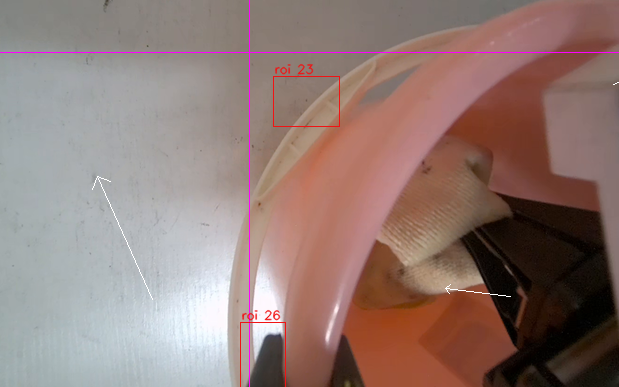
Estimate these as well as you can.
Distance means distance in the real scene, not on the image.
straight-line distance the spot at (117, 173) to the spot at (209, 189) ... 0.062m
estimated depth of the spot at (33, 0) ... 0.182m
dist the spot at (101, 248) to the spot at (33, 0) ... 0.152m
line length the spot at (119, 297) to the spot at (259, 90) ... 0.175m
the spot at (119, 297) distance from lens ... 0.228m
